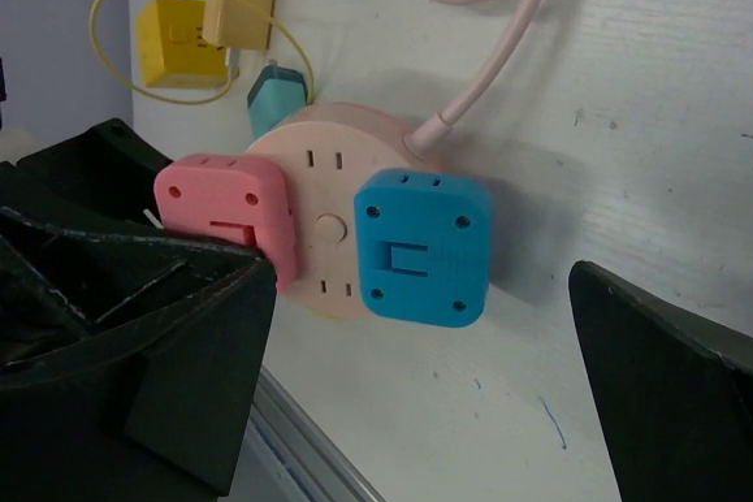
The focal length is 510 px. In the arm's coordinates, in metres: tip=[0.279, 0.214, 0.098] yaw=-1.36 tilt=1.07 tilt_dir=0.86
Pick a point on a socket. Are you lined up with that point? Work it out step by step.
Socket: at (328, 219)
Where the gripper would land if lowered straight down: (580, 242)
Error right in the picture ≈ -0.083 m
Error up in the picture ≈ 0.008 m
Picture right, in the arm's axes = (cos(yaw), sin(yaw)) = (cos(-1.36), sin(-1.36)) = (0.209, -0.978)
Picture up, in the arm's axes = (-sin(yaw), cos(yaw)) = (0.978, 0.209)
Move = error right * picture right + error up * picture up = -0.083 * (0.209, -0.978) + 0.008 * (0.978, 0.209) = (-0.010, 0.083) m
Target = tip + move = (0.279, 0.214) + (-0.010, 0.083) = (0.269, 0.297) m
Length of the move = sqrt((-0.010)^2 + 0.083^2) = 0.084 m
Lined up (within 0.02 m)? 0.084 >= 0.02, so no
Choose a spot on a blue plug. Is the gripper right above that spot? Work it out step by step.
Blue plug: at (423, 247)
Where the gripper would land if lowered straight down: (580, 242)
Error right in the picture ≈ -0.040 m
Error up in the picture ≈ -0.002 m
Picture right, in the arm's axes = (cos(yaw), sin(yaw)) = (cos(-1.36), sin(-1.36)) = (0.209, -0.978)
Picture up, in the arm's axes = (-sin(yaw), cos(yaw)) = (0.978, 0.209)
Move = error right * picture right + error up * picture up = -0.040 * (0.209, -0.978) + (-0.002) * (0.978, 0.209) = (-0.010, 0.039) m
Target = tip + move = (0.279, 0.214) + (-0.010, 0.039) = (0.269, 0.253) m
Length of the move = sqrt((-0.010)^2 + 0.039^2) = 0.040 m
Lined up (within 0.02 m)? 0.040 >= 0.02, so no
